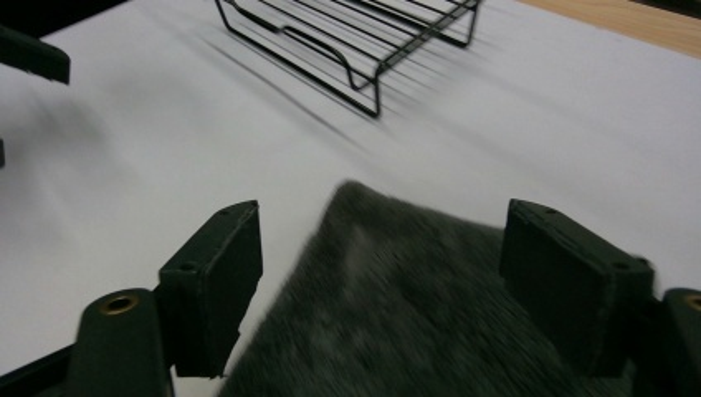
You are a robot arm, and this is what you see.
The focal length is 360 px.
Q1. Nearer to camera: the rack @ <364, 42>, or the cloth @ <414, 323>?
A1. The cloth.

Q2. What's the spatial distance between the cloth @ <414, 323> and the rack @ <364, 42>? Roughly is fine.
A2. 248 mm.

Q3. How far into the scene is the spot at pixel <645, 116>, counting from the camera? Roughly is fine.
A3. 231 mm.

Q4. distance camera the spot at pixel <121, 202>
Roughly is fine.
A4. 230 mm.

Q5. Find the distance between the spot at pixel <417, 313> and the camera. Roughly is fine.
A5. 151 mm.

